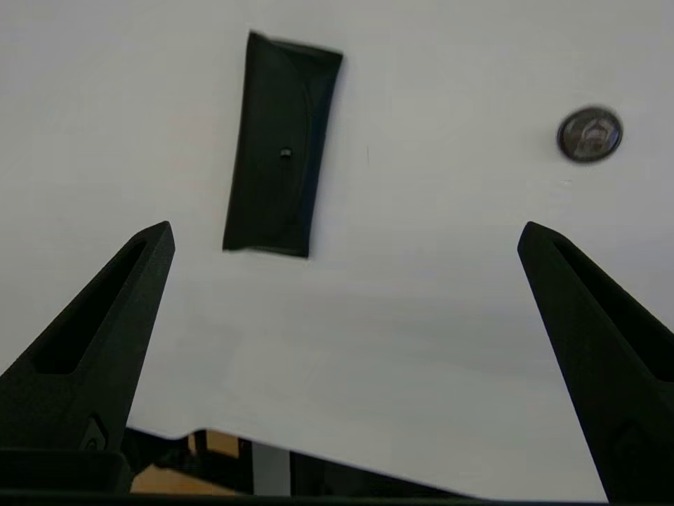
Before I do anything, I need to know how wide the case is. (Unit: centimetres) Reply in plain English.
To grasp the case, the gripper must open about 6.7 centimetres.
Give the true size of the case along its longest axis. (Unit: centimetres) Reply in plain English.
In real life, the case is about 16.6 centimetres long.
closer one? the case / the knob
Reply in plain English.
When the case and the knob are compared by distance to the camera, the closer is the knob.
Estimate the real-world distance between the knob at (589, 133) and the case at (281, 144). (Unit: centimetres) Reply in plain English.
The distance separating the knob and the case is roughly 21.0 centimetres.
